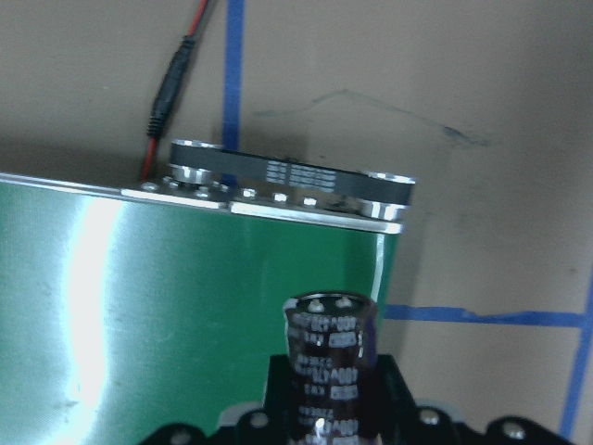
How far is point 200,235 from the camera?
0.656 ft

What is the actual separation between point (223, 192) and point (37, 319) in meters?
0.109

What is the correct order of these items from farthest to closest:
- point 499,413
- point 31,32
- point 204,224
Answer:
point 499,413, point 31,32, point 204,224

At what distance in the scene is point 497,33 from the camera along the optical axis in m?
0.247

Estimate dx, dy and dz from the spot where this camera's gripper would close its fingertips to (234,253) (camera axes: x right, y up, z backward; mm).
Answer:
(-42, 44, -42)

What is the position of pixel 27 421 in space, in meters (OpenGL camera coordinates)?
(-0.142, -0.104, -0.219)

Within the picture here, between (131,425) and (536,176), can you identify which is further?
(536,176)

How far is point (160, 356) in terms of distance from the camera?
0.213m

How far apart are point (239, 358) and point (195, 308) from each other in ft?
0.111

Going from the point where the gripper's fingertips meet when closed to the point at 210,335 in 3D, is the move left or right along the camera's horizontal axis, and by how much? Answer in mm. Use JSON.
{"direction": "left", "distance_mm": 56}

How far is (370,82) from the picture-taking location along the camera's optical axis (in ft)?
0.828

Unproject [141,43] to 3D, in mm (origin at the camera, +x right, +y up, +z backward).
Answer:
(-93, 102, -247)

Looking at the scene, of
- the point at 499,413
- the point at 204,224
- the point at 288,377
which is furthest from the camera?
the point at 499,413

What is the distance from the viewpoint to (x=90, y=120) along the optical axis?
255 mm

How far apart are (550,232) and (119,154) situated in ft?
0.894

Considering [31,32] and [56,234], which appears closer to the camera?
[56,234]

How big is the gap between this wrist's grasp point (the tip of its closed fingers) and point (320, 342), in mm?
29

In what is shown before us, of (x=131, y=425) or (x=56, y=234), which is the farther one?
(x=131, y=425)

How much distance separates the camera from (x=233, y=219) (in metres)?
0.197

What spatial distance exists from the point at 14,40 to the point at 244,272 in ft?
0.637

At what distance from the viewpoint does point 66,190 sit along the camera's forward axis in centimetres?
19.6

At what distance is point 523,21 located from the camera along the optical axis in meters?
0.246

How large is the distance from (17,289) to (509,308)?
0.285 m

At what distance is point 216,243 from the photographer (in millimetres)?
201

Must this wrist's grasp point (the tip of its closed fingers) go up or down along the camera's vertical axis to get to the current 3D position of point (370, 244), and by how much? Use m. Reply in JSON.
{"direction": "up", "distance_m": 0.049}

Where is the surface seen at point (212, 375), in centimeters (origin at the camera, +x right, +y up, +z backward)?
(-4.5, -7.8, -21.5)

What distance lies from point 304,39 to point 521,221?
174mm
